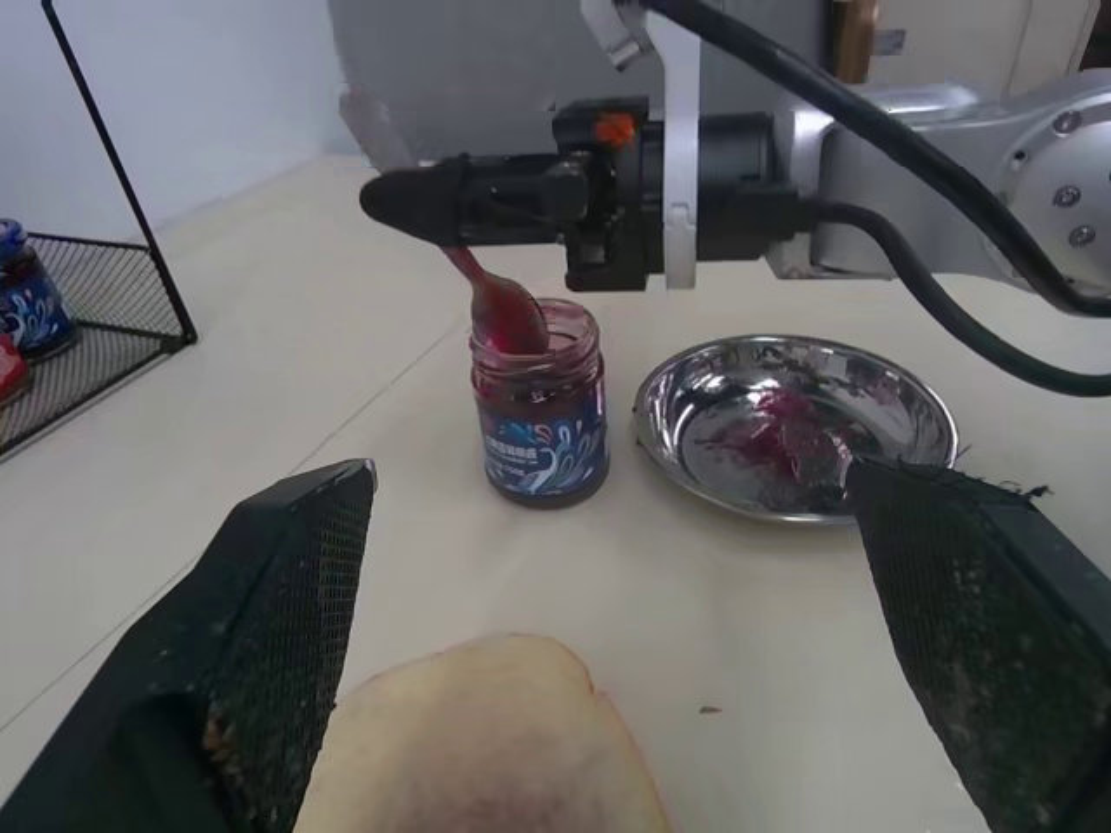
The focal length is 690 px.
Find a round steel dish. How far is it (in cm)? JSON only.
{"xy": [754, 420], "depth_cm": 34.0}
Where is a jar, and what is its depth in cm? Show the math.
Location: (542, 403)
Edge pixels: (477, 407), (602, 400)
Size in the image = √((602 − 477)² + (407 − 400)²) = 125 px
True size ≈ 5.2 cm
Distance from the camera = focal length × true size ÷ size in the image = 690 × 5.2 ÷ 125 = 28.7 cm
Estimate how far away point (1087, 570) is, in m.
0.065
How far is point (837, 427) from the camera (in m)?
0.331
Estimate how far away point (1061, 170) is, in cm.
17.3
